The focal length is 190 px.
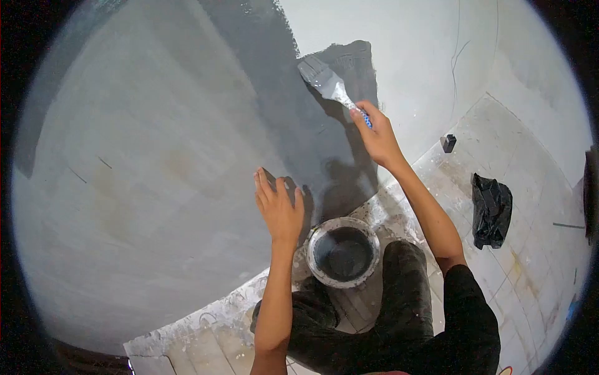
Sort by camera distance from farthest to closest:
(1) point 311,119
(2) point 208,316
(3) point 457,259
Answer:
(2) point 208,316
(1) point 311,119
(3) point 457,259

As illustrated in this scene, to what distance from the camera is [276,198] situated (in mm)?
429

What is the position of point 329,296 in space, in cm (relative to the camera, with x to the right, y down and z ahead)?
(11.4, 46.8, 78.2)

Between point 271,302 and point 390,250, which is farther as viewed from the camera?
point 390,250

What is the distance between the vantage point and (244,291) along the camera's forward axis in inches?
36.23

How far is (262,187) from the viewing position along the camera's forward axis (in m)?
0.44

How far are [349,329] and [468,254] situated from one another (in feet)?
2.23

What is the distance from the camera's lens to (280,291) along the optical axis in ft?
1.17

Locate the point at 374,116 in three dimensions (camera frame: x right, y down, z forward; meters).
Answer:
(0.127, -0.140, 0.312)

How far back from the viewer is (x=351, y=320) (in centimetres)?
71.6

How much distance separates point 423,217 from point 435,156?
2.719 feet

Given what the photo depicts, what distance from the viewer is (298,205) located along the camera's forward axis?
445 millimetres

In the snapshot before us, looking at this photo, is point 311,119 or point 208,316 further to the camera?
point 208,316

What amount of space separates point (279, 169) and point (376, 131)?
10.82 inches

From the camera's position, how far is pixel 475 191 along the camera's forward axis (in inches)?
28.49

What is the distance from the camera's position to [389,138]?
12.44 inches

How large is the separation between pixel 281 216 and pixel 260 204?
72mm

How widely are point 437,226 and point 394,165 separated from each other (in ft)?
0.49

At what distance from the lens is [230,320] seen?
84.0 cm

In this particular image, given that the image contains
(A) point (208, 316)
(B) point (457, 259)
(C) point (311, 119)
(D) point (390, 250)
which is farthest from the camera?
(A) point (208, 316)

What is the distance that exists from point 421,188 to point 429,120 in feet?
3.03

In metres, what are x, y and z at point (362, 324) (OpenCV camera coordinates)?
(0.266, 0.602, 0.704)
